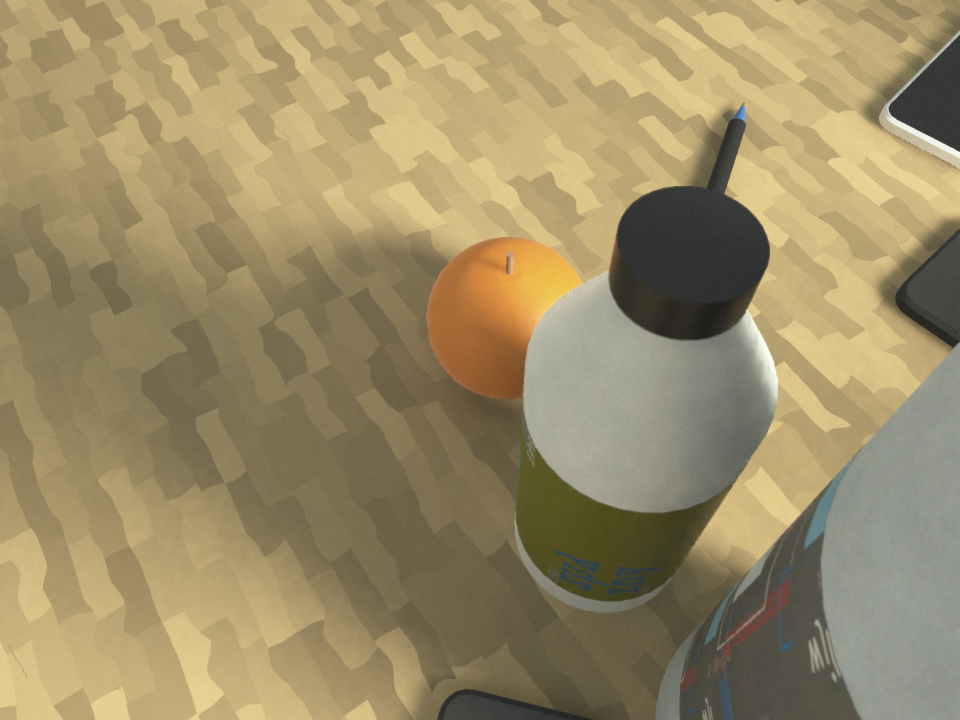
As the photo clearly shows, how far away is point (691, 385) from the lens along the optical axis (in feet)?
0.557

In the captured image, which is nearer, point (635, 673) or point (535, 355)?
point (535, 355)

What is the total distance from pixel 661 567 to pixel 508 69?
295 mm

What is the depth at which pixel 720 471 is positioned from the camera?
18.3 centimetres

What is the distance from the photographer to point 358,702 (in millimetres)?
265

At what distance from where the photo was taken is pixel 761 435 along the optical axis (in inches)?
7.39

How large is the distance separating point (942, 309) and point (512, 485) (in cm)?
19.8

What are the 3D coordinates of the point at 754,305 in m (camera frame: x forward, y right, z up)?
(0.348, 0.120, 0.024)

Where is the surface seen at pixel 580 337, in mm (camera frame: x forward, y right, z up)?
(180, 23, 5)

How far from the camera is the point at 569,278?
0.293 meters

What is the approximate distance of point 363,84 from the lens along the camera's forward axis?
428 millimetres

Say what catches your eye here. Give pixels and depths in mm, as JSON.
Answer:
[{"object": "bottle", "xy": [643, 401], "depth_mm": 173}]

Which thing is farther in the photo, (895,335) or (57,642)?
(895,335)

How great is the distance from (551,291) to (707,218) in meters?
0.126

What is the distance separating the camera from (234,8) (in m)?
0.464

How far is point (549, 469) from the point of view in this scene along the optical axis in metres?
0.204

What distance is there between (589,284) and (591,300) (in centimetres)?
1.1

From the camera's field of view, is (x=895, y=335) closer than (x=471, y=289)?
No
